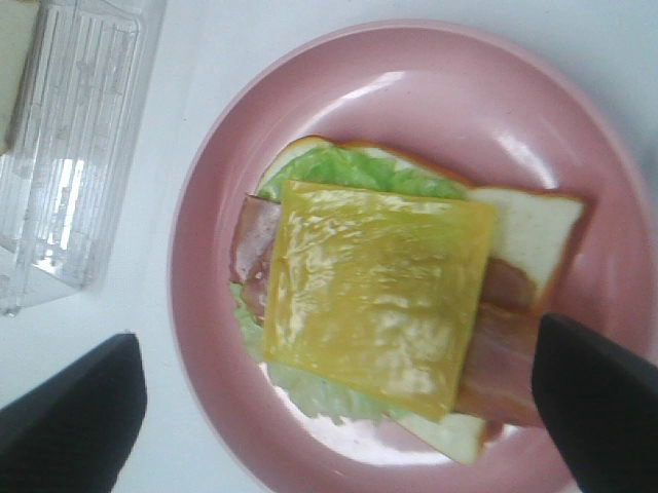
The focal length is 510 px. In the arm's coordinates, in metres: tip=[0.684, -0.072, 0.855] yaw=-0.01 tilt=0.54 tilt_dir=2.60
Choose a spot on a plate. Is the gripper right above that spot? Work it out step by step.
Plate: pixel (442, 92)
Spot straight below the gripper: (422, 293)
Offset right in the image ≈ -0.004 m
Offset up in the image ≈ 0.078 m
Image right, in the arm's axes = (cos(yaw), sin(yaw)) = (cos(-0.01), sin(-0.01)) = (1.000, -0.010)
Image up, in the arm's axes = (-sin(yaw), cos(yaw)) = (0.010, 1.000)
Move = offset right · image right + offset up · image up = -0.004 · (1.000, -0.010) + 0.078 · (0.010, 1.000) = (-0.003, 0.078) m
Target = tip + move = (0.684, -0.072) + (-0.003, 0.078) = (0.681, 0.006) m
Distance to move = √((-0.003)² + 0.078²) = 0.078 m
Lined up (within 0.02 m)? 0.078 ≥ 0.02, so no
